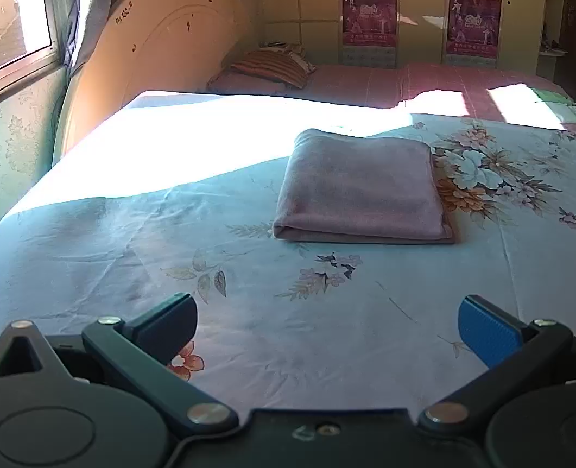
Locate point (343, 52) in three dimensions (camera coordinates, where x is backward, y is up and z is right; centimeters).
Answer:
(-268.6, 130.2, 38.0)

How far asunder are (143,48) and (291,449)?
1.585 m

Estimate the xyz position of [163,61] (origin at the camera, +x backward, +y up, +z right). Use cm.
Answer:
(-150.1, 69.4, -52.5)

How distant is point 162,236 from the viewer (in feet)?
1.900

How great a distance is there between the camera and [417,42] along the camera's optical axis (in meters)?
2.524

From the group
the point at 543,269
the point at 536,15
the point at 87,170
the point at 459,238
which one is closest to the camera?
the point at 543,269

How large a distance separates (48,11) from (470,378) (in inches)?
55.43

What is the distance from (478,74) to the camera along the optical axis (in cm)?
197.3

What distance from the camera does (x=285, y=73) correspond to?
1983mm

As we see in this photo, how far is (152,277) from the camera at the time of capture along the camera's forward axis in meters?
0.513

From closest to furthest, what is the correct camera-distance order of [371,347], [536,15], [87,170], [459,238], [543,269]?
[371,347] < [543,269] < [459,238] < [87,170] < [536,15]

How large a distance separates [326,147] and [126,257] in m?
0.358

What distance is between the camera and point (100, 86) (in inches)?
45.81

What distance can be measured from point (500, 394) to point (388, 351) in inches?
13.32

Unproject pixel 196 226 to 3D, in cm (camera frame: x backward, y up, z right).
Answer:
(-59.7, 1.0, -13.7)

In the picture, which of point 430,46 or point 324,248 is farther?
point 430,46

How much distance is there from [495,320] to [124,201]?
24.98 inches

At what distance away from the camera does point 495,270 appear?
1.530 ft

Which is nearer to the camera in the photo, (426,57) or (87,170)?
(87,170)

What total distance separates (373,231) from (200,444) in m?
0.480

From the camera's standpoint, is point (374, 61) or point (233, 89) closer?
point (233, 89)

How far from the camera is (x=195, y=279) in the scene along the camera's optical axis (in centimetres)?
51.2

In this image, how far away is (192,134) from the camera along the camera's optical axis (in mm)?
831
